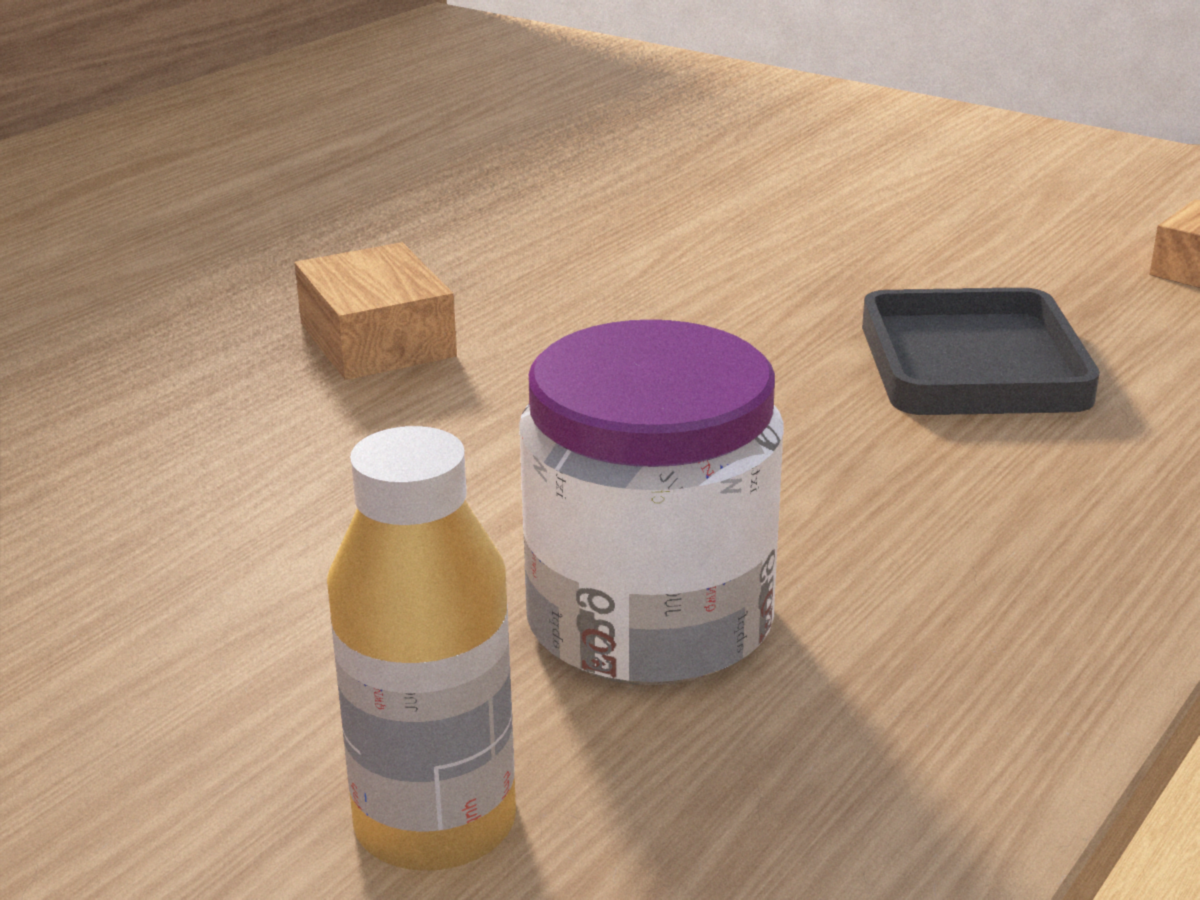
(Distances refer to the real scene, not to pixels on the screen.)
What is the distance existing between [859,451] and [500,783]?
0.888ft

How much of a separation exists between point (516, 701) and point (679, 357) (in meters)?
0.126

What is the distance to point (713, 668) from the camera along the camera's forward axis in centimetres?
54.8

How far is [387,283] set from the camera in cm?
76.7

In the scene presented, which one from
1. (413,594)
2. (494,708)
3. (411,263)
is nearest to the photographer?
(413,594)

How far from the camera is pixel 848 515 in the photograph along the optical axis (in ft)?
2.120

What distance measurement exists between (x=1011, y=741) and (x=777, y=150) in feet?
1.865

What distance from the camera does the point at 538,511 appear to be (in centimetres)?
53.7

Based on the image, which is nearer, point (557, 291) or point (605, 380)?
point (605, 380)

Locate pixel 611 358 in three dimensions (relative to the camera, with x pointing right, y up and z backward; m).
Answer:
(0.004, 0.030, -0.544)

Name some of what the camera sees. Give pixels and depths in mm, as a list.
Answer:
- block (376, 310): 743 mm
- jar (650, 499): 511 mm

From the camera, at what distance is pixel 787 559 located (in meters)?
0.619

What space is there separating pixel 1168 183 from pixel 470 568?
666 millimetres

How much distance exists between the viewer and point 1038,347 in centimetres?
76.9

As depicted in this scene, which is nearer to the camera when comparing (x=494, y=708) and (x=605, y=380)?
(x=494, y=708)

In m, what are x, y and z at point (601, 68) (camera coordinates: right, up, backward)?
(0.001, 0.272, -1.178)

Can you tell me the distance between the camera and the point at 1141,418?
71.4 cm

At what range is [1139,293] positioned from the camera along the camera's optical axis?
82.9 cm
